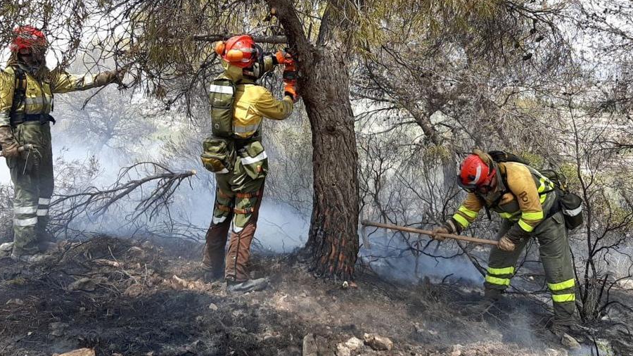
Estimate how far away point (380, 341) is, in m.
3.165
